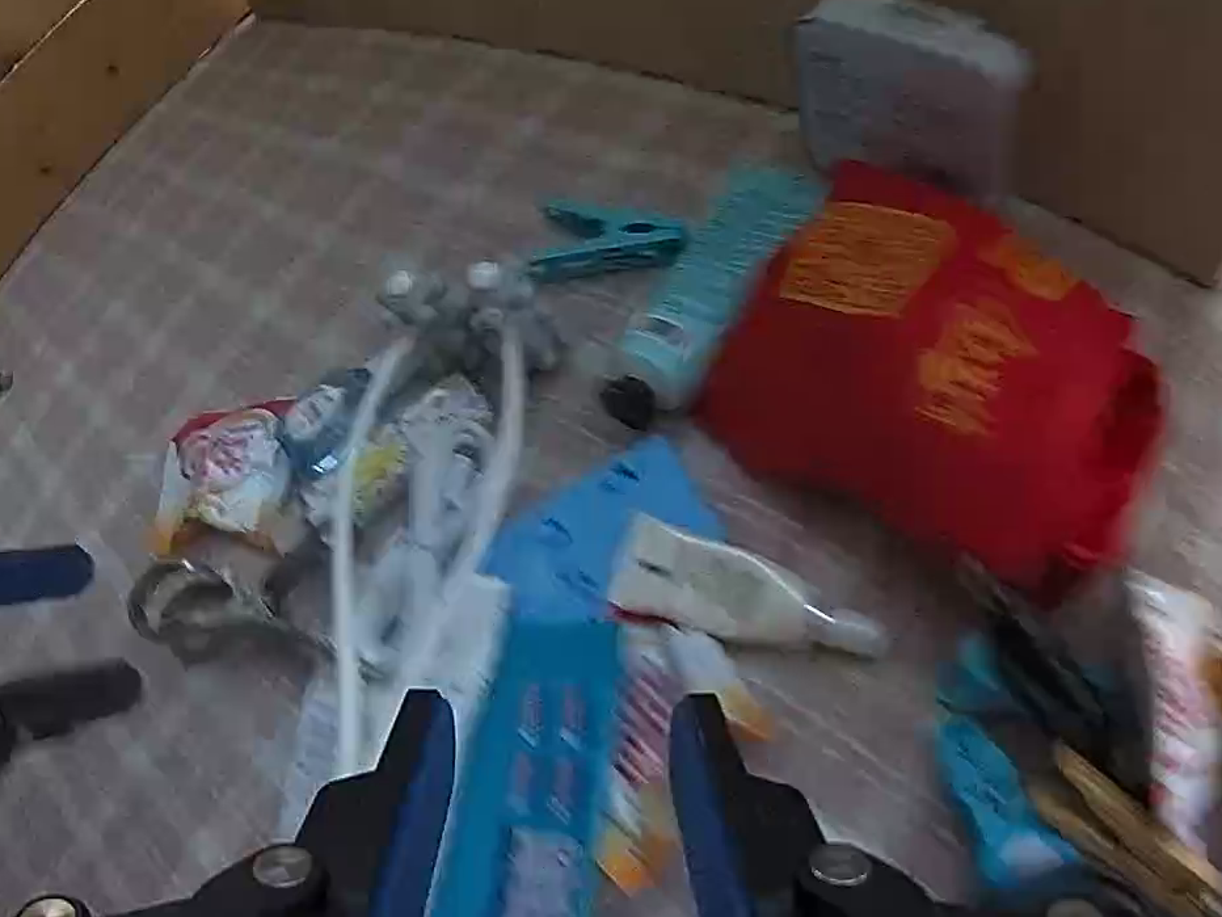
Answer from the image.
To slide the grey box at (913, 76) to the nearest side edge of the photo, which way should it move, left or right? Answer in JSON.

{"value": "right"}

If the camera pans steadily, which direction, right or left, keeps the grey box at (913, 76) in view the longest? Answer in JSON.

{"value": "right"}

